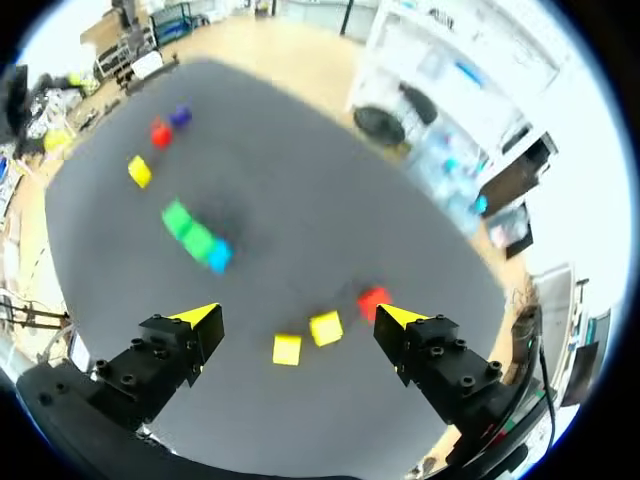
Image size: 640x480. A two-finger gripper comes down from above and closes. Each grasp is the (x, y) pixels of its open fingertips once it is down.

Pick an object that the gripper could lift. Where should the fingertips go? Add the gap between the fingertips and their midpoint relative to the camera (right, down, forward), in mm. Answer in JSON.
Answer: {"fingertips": [[303, 334], [342, 320]], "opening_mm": 56, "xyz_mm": [23, 127, 263]}

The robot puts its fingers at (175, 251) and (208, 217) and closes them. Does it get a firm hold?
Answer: Yes

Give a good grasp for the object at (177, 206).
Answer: [[185, 254], [209, 224]]

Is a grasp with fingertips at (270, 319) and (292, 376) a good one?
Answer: Yes

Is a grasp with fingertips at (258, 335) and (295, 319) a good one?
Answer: No

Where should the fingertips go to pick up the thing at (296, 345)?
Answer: [[265, 346], [305, 348]]

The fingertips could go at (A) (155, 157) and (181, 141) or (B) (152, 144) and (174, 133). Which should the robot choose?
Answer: B

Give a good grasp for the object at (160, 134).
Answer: [[150, 147], [175, 131]]

